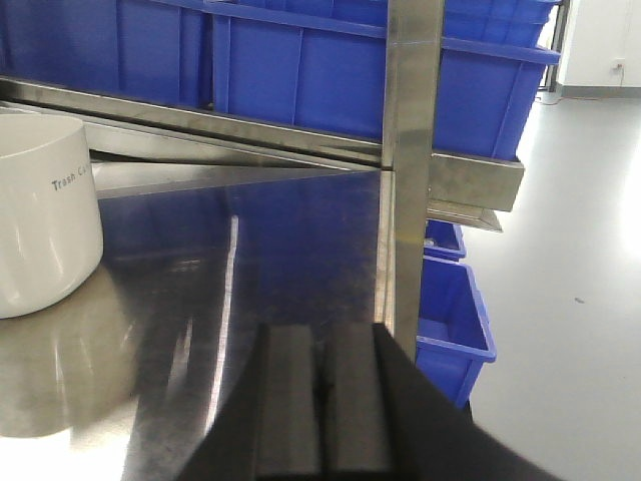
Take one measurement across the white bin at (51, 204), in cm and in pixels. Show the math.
Real size ≈ 15.2 cm
Opposite edges: (51, 114), (51, 305)
Size in the image = 305 - 114 = 191 px
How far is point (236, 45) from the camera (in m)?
0.659
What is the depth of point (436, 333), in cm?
139.9
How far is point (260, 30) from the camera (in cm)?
64.9
